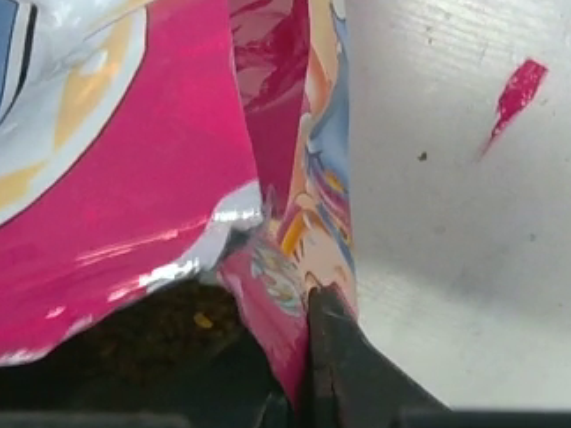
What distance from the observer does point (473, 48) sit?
322mm

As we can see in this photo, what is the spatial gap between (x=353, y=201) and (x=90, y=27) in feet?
0.763

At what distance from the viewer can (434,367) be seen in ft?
1.167

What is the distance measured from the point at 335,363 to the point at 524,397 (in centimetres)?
28.4

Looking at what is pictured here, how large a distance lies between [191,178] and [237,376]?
0.098 ft

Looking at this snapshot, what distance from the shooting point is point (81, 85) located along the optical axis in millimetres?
113

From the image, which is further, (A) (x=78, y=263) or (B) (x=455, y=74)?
(B) (x=455, y=74)

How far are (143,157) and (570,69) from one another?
0.263 meters

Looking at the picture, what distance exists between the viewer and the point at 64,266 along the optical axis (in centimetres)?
10.0

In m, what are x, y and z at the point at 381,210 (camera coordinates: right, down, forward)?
(0.049, -0.002, 0.348)

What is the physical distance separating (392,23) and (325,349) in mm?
255

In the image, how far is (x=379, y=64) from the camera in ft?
1.100

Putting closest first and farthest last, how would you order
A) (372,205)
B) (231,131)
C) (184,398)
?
(184,398), (231,131), (372,205)

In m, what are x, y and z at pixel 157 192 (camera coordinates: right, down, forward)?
(-0.019, -0.003, 0.103)

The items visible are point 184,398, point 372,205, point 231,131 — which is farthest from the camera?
point 372,205

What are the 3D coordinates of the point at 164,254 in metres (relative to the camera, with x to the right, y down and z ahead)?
(-0.017, 0.006, 0.097)

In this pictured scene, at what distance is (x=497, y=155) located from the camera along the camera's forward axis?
32.8cm

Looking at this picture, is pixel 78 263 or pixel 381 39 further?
pixel 381 39

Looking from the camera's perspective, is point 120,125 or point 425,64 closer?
point 120,125

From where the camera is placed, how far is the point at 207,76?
110 millimetres

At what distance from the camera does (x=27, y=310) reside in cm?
9.6

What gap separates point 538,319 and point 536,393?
0.039m

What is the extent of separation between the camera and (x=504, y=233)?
33.4 centimetres
